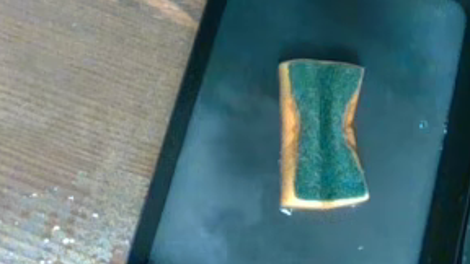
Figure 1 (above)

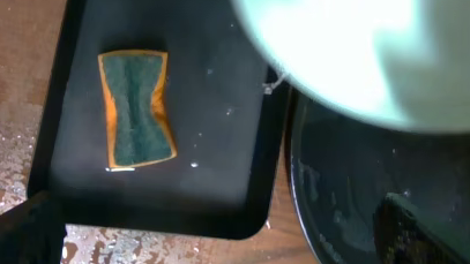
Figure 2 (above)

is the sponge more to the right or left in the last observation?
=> Left.
